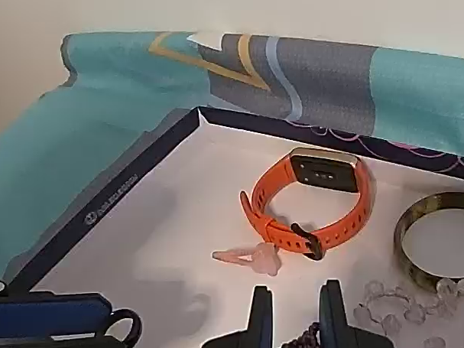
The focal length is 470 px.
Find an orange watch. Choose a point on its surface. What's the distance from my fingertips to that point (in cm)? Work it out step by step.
Where the fingertips would meet: pixel (296, 313), depth ~ 12.9 cm
Orange watch: pixel (317, 167), depth ~ 26.8 cm
Ahead = object depth - fingertip depth = 26.8 - 12.9 = 13.9 cm
Right of the fingertips ~ 1.3 cm
Down from the fingertips ~ -4.6 cm
Total distance = sqrt(ahead**2 + right**2 + down**2) = sqrt(13.9**2 + 1.3**2 + (-4.6)**2) = 14.7 cm
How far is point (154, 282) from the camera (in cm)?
25.3
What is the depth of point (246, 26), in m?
0.38
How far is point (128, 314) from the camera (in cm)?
17.5
